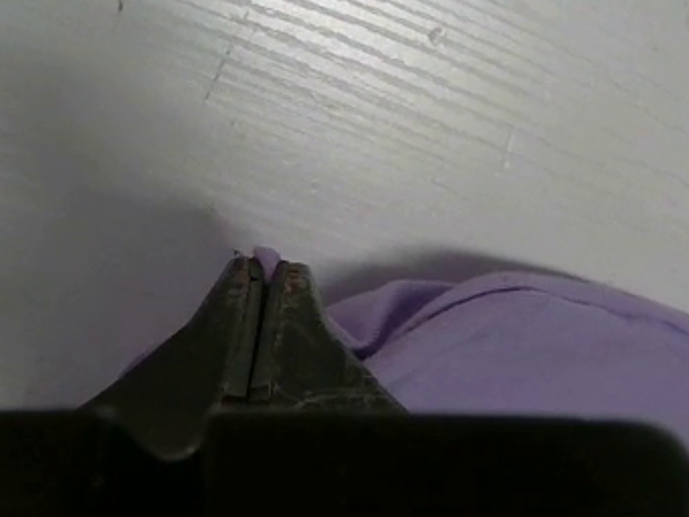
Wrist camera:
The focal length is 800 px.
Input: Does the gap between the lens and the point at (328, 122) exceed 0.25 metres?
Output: nope
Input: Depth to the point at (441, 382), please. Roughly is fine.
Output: Its depth is about 20 centimetres.
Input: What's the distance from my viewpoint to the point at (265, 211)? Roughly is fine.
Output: It's about 18 centimetres away.
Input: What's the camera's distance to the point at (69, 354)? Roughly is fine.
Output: Looks like 18 centimetres.
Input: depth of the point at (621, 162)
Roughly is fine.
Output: The camera is 20 centimetres from the point at (621, 162).
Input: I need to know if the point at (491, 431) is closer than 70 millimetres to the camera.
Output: yep
